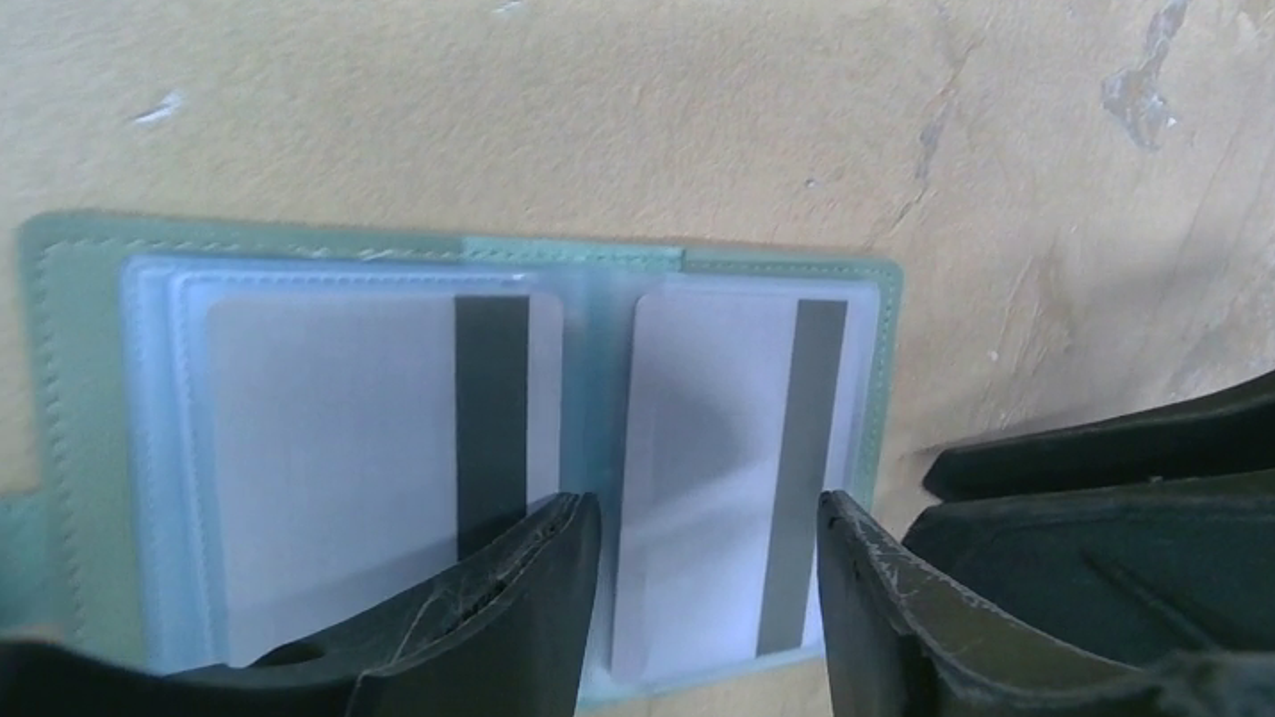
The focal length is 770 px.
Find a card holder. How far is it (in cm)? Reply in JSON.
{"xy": [316, 389], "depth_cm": 12.8}
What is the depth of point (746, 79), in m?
0.157
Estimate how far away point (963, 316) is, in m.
0.206
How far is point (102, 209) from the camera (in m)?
0.110
